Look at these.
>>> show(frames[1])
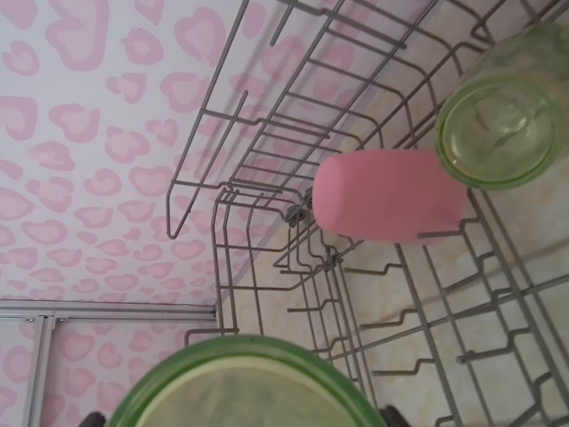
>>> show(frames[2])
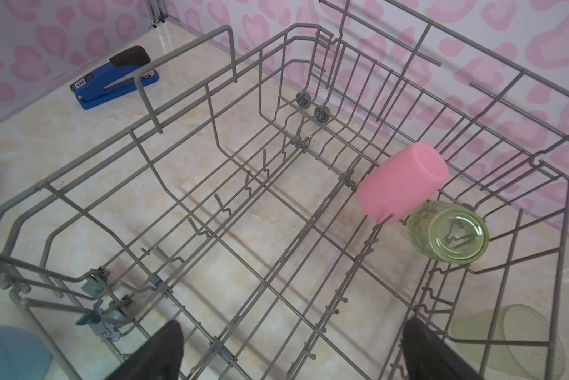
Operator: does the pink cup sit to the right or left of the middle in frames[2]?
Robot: right
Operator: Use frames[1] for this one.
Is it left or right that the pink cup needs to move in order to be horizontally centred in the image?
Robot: left
